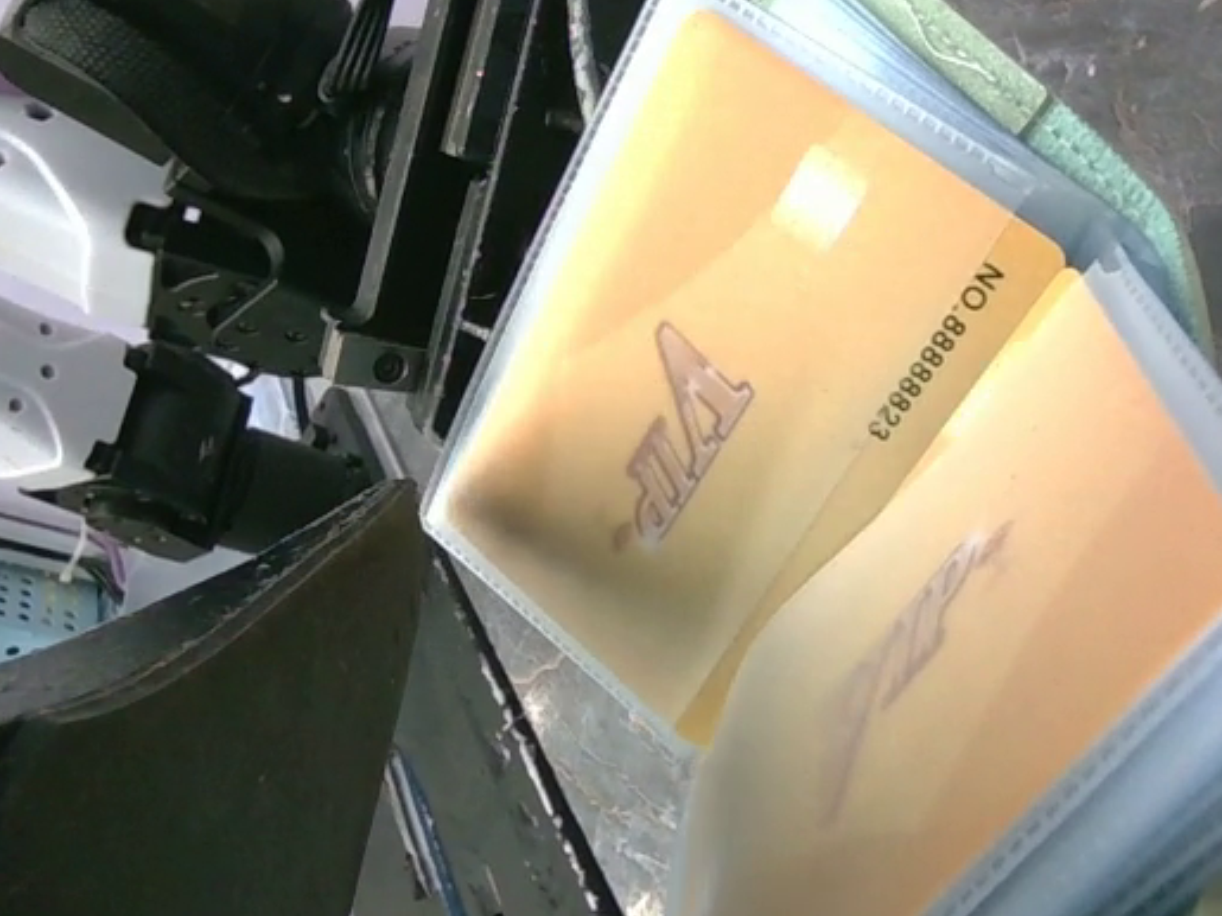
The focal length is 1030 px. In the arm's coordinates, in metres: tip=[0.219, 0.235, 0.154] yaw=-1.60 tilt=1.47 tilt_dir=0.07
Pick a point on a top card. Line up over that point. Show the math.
Top card: pixel (705, 369)
Spot straight below the gripper: (698, 498)
Gap right in the picture ≈ 0.019 m
Gap up in the picture ≈ 0.005 m
Picture right, in the arm's axes = (cos(yaw), sin(yaw)) = (cos(-1.60), sin(-1.60)) = (-0.029, -1.000)
Picture up, in the arm's axes = (-sin(yaw), cos(yaw)) = (1.000, -0.029)
Move = gap right · picture right + gap up · picture up = 0.019 · (-0.029, -1.000) + 0.005 · (1.000, -0.029) = (0.004, -0.019) m
Target = tip + move = (0.219, 0.235) + (0.004, -0.019) = (0.223, 0.216) m
Length of the move = √(0.004² + (-0.019)²) = 0.019 m
Lined up before moving (within 0.02 m)? 0.019 < 0.02, so yes
